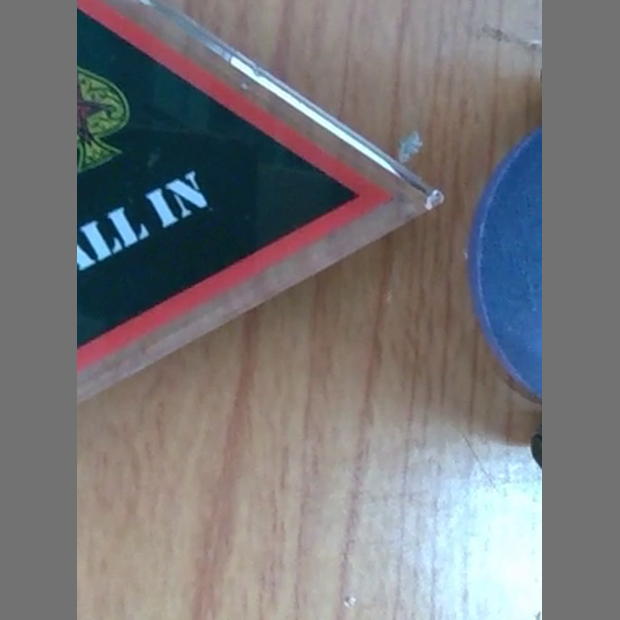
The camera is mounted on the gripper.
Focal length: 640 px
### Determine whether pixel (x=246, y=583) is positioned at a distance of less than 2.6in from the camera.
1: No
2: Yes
1

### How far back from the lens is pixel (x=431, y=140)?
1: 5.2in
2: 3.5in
2

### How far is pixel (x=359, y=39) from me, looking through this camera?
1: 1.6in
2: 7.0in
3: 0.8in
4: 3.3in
4

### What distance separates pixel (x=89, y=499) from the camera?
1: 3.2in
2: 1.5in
1

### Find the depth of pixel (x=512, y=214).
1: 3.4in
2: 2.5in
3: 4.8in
1

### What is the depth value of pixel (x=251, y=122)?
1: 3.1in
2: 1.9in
1

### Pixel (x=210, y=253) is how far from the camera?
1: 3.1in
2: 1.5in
1

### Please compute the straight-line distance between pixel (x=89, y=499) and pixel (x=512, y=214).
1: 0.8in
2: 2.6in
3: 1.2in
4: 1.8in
2

